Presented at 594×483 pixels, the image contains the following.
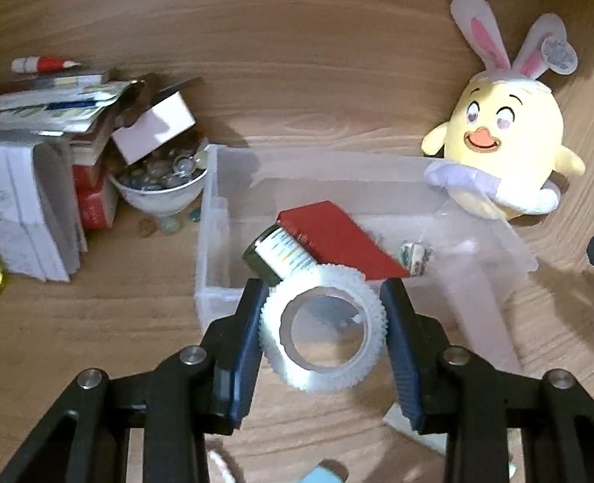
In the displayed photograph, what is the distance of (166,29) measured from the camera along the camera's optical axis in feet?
0.940

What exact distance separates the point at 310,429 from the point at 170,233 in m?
0.217

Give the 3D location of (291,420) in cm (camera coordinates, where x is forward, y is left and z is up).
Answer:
(21.9, 0.6, -12.1)

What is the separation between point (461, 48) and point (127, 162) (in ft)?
1.324

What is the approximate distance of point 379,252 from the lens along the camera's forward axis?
295mm

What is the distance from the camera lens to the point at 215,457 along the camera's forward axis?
0.617ft

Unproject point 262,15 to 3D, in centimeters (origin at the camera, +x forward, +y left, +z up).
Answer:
(30.1, 3.9, 22.1)

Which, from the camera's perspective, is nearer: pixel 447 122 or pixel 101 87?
pixel 101 87

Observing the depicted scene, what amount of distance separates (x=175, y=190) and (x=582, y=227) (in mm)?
464

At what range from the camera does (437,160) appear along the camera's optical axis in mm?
346

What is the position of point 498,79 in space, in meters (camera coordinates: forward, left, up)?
(0.322, -0.225, 0.178)

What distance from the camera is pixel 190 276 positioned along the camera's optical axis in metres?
0.297

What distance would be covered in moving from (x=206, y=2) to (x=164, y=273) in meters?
0.256

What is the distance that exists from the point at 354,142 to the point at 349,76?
91 mm

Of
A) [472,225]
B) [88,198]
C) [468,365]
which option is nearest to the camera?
[468,365]

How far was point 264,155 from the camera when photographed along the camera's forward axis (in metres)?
0.314

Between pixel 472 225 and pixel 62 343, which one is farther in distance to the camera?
pixel 472 225

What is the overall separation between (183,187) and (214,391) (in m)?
0.253

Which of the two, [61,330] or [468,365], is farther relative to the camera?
[61,330]

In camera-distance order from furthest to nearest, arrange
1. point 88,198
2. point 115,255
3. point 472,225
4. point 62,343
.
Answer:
point 472,225 > point 115,255 > point 88,198 > point 62,343

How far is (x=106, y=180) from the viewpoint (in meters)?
0.291

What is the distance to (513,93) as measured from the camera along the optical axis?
1.020ft

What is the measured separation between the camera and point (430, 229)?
376 millimetres
